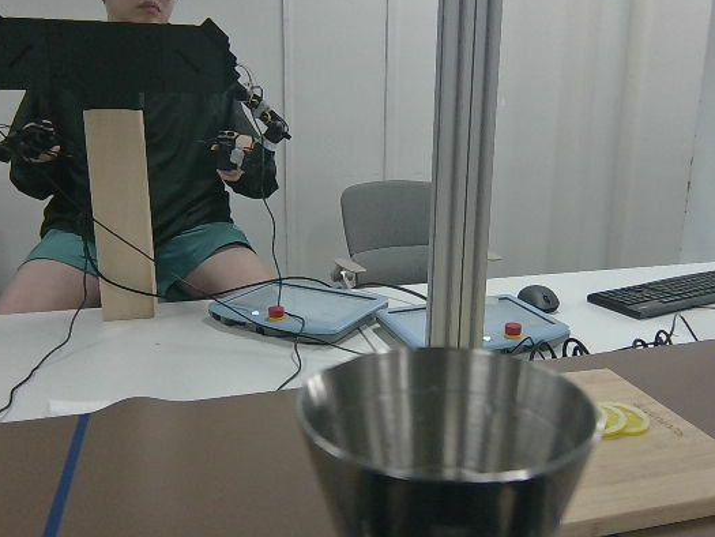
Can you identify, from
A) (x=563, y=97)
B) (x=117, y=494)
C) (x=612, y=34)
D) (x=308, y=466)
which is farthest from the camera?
(x=563, y=97)

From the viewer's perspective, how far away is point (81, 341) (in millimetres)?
1132

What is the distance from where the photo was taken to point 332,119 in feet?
8.47

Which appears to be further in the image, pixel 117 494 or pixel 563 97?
pixel 563 97

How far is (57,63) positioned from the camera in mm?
1108

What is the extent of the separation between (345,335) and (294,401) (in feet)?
1.57

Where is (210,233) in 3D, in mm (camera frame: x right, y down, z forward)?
(-358, -85, 1555)

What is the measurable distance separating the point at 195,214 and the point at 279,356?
25.52 inches

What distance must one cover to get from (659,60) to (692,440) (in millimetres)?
2243

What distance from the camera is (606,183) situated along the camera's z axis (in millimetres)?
2702

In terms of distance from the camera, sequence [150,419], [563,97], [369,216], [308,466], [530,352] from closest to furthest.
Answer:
[308,466] → [150,419] → [530,352] → [369,216] → [563,97]

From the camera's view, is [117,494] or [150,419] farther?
[150,419]

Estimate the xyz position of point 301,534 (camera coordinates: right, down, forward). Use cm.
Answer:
(-4.1, 19.7, 47.3)

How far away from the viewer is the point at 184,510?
502 millimetres

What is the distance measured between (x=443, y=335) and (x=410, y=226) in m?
1.69

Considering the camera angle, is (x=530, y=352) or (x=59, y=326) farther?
(x=59, y=326)

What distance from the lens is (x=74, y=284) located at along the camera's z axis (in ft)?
4.62

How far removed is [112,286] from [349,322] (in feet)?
1.52

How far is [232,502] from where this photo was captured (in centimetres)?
51.1

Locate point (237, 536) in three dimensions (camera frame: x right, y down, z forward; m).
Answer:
(-0.088, 0.197, 0.472)

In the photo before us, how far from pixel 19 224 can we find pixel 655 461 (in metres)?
2.35

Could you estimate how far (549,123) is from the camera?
2.87m

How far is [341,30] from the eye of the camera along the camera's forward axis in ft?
8.19
